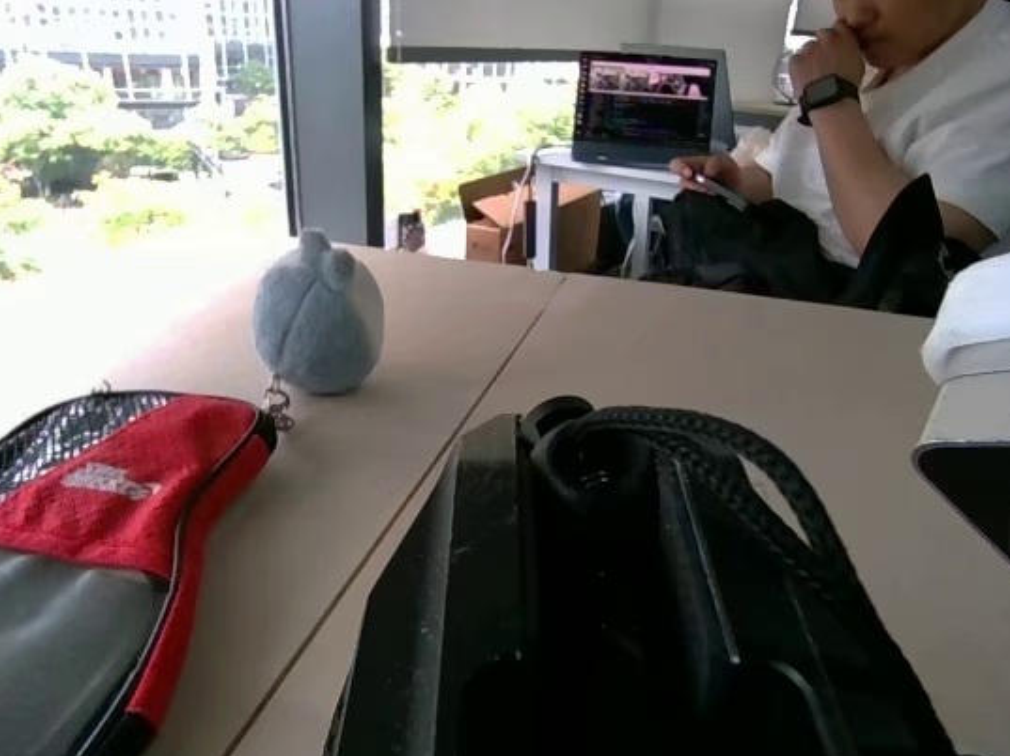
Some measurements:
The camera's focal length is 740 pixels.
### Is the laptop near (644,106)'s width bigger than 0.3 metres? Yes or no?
No.

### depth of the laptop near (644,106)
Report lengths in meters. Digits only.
1.141

